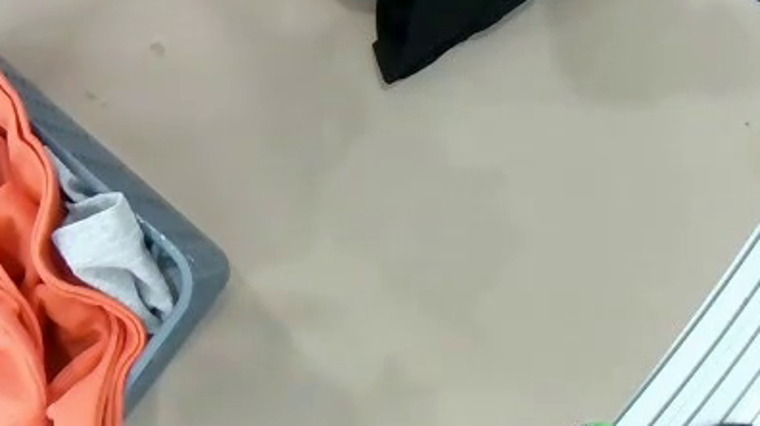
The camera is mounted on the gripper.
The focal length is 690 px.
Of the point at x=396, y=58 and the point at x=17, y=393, the point at x=396, y=58 is lower.
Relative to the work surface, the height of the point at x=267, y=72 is 0.0 centimeters.
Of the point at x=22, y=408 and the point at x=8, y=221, the point at x=22, y=408 is higher.
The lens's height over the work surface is 45.5 centimeters.
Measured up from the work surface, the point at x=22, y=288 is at 11.7 centimeters.
